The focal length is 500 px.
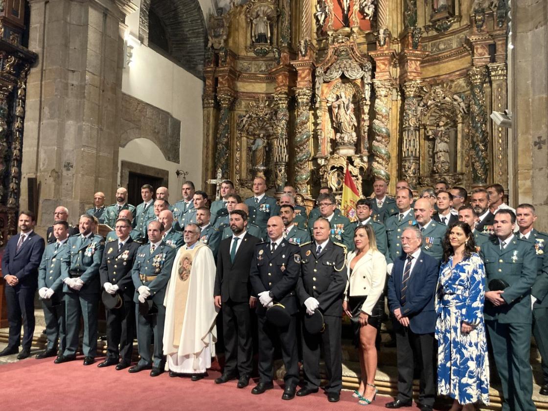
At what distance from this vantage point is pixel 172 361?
206 inches

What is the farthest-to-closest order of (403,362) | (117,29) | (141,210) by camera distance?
1. (117,29)
2. (141,210)
3. (403,362)

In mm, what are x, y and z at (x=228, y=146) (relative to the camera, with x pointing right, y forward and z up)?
(-1185, 13057, 1558)

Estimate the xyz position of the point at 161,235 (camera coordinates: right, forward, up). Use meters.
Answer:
(-1.28, 5.65, -0.34)

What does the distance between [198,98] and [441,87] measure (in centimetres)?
604

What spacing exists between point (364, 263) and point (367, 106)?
7716 millimetres

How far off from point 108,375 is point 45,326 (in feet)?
7.22

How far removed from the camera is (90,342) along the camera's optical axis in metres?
5.80

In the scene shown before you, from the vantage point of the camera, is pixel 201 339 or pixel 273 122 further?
pixel 273 122

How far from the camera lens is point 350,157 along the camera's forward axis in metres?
11.7

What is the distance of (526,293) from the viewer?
416 centimetres

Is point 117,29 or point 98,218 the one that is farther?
point 117,29

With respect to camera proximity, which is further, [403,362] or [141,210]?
[141,210]

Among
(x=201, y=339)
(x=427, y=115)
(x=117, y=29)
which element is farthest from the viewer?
(x=427, y=115)

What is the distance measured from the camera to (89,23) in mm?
8878

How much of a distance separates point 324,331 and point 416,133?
770cm

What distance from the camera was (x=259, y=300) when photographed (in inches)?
189

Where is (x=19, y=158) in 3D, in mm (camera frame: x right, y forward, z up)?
(-4478, 8809, 832)

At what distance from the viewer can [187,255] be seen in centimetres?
543

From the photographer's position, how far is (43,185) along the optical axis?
863 centimetres

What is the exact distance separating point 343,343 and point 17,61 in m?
7.35

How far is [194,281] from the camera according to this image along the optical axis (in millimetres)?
5327

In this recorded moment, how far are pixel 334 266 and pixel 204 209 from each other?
1939 millimetres
